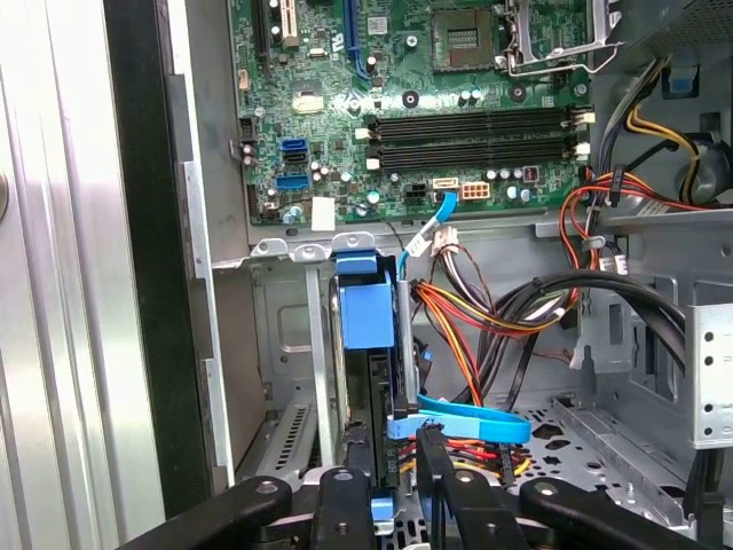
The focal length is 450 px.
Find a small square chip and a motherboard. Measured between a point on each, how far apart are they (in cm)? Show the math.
Small square chip: at (462, 31), depth ≈ 31.4 cm
Motherboard: at (383, 105), depth ≈ 31.9 cm
Gap in the image plane ≈ 7.5 cm
Depth gap = 31.9 - 31.4 = 0.5 cm
Distance = √(gap in the image plane² + depth gap²) = √(7.5² + 0.5²) = 7.5 cm
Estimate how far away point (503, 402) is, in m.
0.34
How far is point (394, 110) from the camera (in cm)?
32.0
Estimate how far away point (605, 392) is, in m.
0.33
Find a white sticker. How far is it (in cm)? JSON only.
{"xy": [324, 205], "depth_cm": 27.6}
